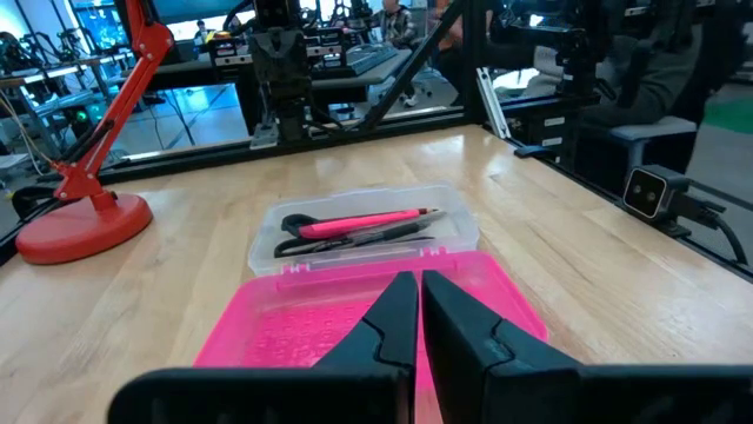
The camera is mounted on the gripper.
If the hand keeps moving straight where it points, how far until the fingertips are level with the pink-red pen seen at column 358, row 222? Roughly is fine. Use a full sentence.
Ignoring sideways offset, the pink-red pen seen at column 358, row 222 is ahead of the fingertips along the tool axis by 28 centimeters.
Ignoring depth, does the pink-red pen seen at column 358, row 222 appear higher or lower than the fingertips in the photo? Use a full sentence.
The pink-red pen seen at column 358, row 222 is higher in the photo.
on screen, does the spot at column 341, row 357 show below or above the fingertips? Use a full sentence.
In the photo, the spot at column 341, row 357 is below the fingertips.
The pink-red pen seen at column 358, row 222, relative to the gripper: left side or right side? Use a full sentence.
Compared with the jaws, the pink-red pen seen at column 358, row 222 is off to the left.
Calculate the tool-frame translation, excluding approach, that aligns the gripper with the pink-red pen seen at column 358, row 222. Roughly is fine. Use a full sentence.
The in-plane displacement from the gripper axis to the pink-red pen seen at column 358, row 222 amounts to 3 centimeters left and 9 centimeters down.
